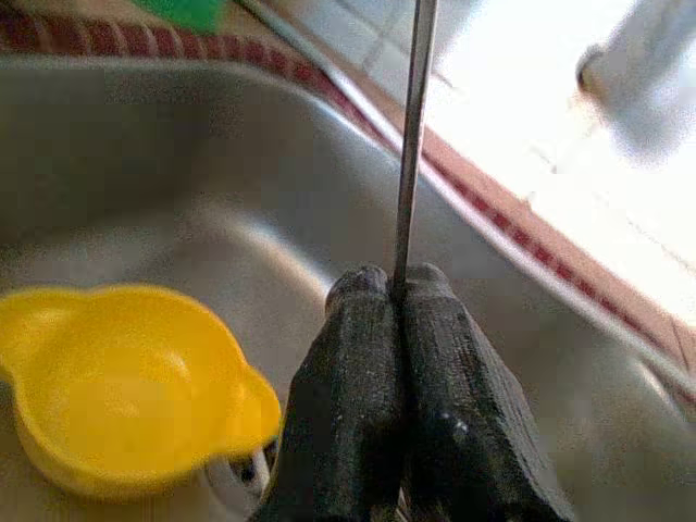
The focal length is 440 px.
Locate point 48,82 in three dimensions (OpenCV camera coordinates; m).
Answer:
(-0.140, -0.080, 0.200)

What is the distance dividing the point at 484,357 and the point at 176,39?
271 millimetres

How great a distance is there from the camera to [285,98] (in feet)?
1.07

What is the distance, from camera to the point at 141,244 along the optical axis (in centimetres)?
31.5

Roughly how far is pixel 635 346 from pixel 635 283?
0.341 ft

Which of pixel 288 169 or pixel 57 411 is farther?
pixel 288 169

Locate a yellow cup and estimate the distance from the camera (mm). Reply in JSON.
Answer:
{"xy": [132, 381], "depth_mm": 239}

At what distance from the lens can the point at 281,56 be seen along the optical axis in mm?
330

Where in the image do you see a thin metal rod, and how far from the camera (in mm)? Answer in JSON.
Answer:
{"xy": [412, 131], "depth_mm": 72}

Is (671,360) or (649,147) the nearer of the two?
(671,360)

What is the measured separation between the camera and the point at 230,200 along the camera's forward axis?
36.1 cm

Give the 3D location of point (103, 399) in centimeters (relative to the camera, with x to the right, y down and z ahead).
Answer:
(-12.9, 7.6, 22.6)

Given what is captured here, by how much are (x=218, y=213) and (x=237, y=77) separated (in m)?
0.11

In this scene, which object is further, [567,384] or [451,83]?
[451,83]

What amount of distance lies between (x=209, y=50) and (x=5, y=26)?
0.12 meters

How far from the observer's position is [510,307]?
320mm

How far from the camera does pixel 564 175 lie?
1.194ft

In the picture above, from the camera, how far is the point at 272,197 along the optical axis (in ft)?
1.19

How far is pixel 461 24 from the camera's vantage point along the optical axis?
35.5 cm
